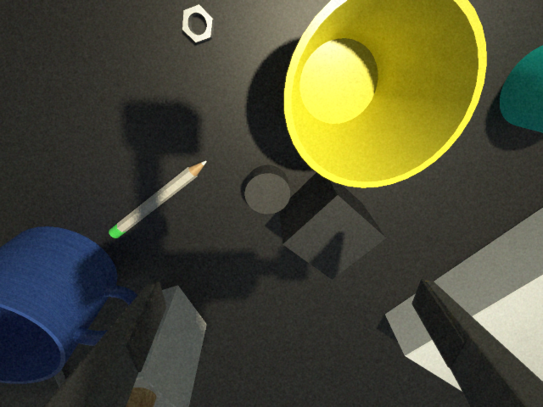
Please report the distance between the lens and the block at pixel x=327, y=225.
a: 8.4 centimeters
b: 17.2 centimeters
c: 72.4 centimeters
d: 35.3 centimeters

b

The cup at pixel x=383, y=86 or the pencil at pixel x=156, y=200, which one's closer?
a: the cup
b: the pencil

a

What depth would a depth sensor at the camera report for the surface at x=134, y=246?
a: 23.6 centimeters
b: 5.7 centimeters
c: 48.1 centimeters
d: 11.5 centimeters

a

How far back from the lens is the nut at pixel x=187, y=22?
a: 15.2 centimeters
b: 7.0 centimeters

a

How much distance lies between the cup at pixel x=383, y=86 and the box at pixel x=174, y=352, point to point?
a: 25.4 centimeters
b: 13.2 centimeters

a

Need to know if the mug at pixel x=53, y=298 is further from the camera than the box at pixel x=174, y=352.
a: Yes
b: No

b

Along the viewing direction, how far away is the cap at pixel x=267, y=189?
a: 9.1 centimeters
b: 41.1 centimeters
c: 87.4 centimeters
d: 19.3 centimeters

d

